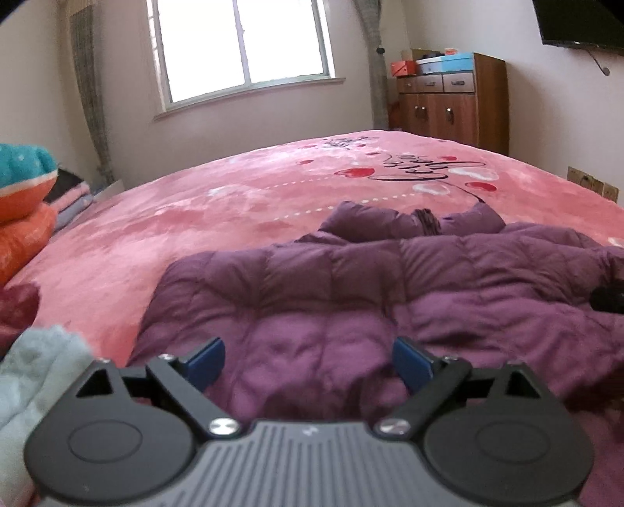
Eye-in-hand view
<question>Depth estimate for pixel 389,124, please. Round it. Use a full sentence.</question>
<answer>Pixel 389,124 is at a depth of 201 centimetres.</answer>
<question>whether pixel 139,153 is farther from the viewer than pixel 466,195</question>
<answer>yes</answer>
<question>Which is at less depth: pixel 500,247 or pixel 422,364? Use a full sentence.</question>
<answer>Between pixel 422,364 and pixel 500,247, the nearer to the camera turns out to be pixel 422,364.</answer>
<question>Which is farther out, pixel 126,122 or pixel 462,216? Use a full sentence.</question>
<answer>Checking pixel 126,122 against pixel 462,216, the farther from the camera turns out to be pixel 126,122.</answer>
